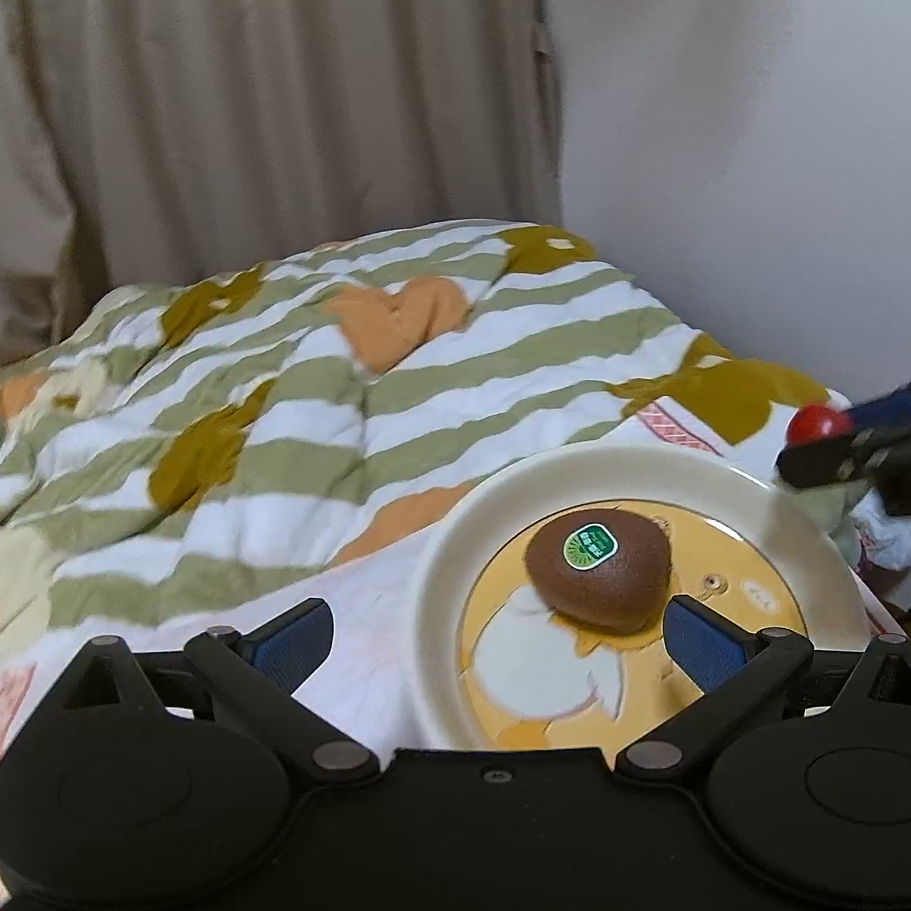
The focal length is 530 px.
If you stood in front of the camera looking at it, would the kiwi be on your right?
Answer: no
Suppose the kiwi and the cherry tomato at (816, 421) swapped spots. In the image, which side of the cherry tomato at (816, 421) would the kiwi then be on: right or left?
Answer: right
In standard image coordinates, is the x value of the cherry tomato at (816, 421) less than half the image width?
Answer: no
